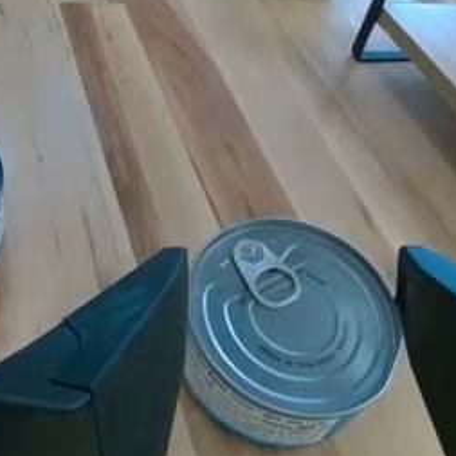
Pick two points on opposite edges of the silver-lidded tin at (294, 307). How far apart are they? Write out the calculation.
Real size ≈ 8.9 cm
Opposite edges: (285, 445), (301, 222)
Size in pixels = sqrt((301 - 285)^2 + (445 - 222)^2) = 224 px
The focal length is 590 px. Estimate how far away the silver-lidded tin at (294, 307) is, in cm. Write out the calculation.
Depth = focal length * real size / size in pixels = 590 * 8.9 / 224 = 23.4 cm
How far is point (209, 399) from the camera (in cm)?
20.9
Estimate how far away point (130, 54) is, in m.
0.364
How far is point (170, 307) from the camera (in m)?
0.086
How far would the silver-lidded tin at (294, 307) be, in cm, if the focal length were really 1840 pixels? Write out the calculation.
Depth = focal length * real size / size in pixels = 1840 * 8.9 / 224 = 73.1 cm
